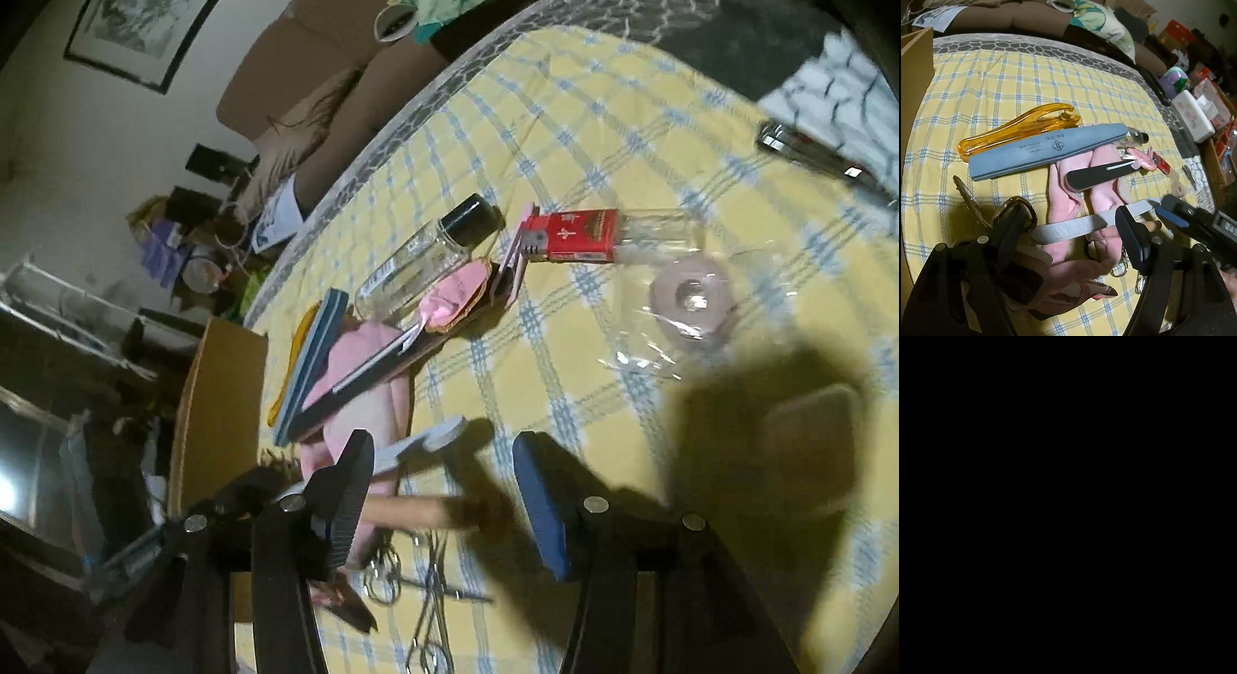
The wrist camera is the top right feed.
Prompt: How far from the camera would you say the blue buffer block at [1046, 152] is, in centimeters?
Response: 14.2 cm

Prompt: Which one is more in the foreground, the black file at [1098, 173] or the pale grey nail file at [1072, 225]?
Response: the pale grey nail file

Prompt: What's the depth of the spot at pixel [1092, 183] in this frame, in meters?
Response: 0.148 m

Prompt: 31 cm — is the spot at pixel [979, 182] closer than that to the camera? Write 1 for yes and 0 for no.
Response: 1

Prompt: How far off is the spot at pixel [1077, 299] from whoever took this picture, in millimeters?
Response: 89 mm

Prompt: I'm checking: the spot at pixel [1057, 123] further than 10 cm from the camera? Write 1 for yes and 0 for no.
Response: 1

